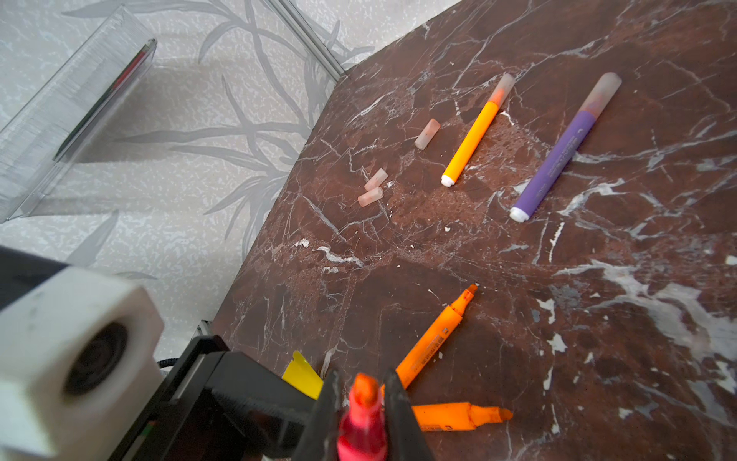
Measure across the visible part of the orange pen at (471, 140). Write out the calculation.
Physical size ≈ 13.7 cm
Edges: (444, 186), (510, 75)
Size in the image = √((510 − 444)² + (186 − 75)²) = 129 px
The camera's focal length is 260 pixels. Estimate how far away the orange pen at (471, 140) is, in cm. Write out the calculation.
Distance from the camera = focal length × physical size ÷ size in the image = 260 × 13.7 ÷ 129 = 27.6 cm
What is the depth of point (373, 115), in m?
0.489
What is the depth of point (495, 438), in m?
0.172
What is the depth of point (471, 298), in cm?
22.1
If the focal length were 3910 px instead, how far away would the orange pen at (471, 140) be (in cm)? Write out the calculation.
Distance from the camera = focal length × physical size ÷ size in the image = 3910 × 13.7 ÷ 129 = 415.2 cm
